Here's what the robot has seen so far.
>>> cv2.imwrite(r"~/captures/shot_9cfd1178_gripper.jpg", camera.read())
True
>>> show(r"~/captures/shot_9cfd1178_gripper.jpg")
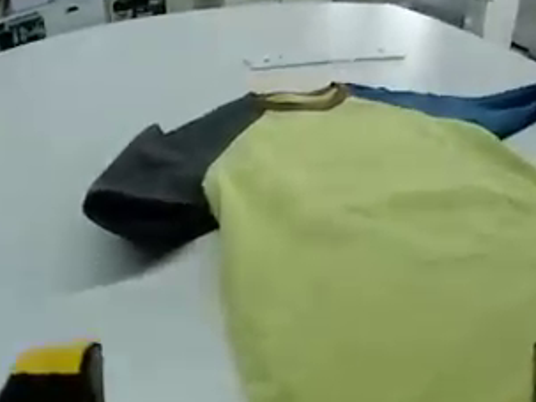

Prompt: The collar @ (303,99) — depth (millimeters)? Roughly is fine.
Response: 438 mm.

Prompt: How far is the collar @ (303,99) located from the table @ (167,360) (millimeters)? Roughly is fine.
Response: 339 mm.

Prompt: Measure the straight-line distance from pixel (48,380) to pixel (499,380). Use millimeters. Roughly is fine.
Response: 215 mm.

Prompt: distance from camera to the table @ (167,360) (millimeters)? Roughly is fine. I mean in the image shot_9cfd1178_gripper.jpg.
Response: 191 mm.

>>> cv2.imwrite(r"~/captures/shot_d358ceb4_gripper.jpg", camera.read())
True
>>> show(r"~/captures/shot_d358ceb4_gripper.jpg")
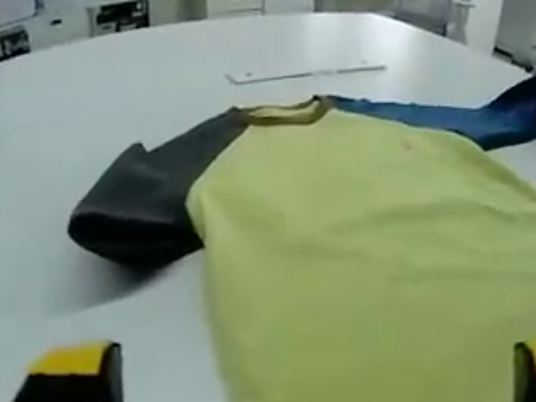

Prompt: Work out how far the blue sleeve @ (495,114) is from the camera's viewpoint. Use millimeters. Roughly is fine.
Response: 467 mm.

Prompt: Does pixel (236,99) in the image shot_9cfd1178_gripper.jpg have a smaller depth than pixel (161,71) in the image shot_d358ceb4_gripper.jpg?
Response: Yes.

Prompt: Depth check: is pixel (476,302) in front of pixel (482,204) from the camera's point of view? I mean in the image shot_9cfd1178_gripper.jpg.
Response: Yes.

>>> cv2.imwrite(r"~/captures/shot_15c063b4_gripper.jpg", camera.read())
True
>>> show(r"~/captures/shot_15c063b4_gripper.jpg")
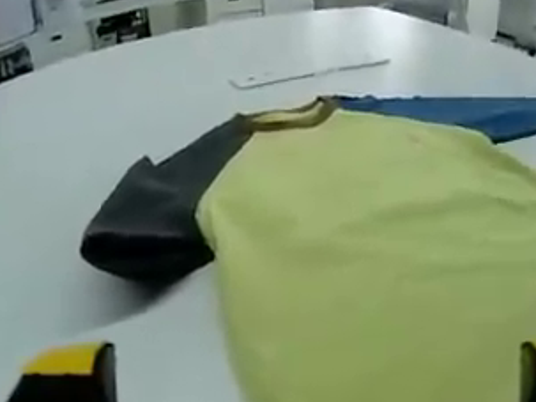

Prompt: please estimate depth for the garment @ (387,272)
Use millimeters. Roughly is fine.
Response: 248 mm.

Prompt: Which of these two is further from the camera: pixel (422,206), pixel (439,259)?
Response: Pixel (422,206).

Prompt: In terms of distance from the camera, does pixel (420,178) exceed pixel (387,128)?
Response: No.

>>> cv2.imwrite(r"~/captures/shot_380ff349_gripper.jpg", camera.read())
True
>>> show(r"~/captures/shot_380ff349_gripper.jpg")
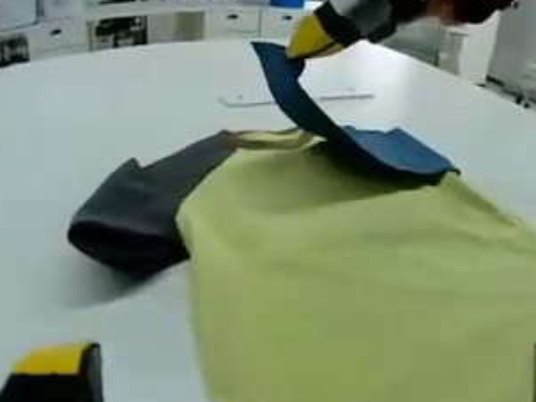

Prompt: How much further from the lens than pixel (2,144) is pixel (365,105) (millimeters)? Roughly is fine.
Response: 188 mm.

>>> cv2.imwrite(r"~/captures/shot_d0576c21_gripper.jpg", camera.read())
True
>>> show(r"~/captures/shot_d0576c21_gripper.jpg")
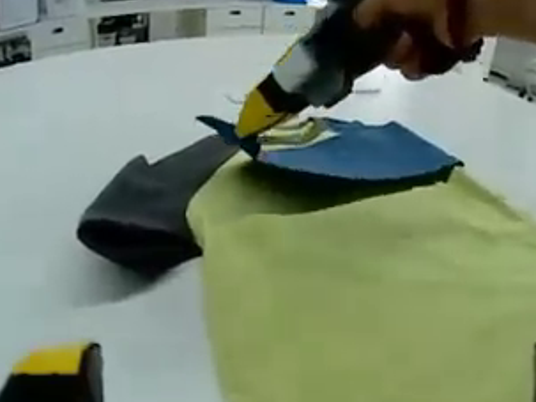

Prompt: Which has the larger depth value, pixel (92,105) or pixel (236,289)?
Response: Pixel (92,105).

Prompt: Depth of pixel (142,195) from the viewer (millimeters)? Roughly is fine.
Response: 317 mm.

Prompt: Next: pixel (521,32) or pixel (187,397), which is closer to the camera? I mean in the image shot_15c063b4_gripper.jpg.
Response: Pixel (187,397).

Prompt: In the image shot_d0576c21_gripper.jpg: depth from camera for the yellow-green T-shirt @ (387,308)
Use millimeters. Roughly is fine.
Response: 248 mm.

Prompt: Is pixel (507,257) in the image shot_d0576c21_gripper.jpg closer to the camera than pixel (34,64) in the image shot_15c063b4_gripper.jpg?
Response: Yes.

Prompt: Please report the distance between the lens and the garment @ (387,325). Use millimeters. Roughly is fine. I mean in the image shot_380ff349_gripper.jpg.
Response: 241 mm.

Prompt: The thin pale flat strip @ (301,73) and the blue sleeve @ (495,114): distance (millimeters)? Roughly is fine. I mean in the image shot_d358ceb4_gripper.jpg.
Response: 320 mm.

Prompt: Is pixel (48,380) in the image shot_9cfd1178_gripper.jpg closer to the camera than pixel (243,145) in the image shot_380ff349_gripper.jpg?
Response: Yes.

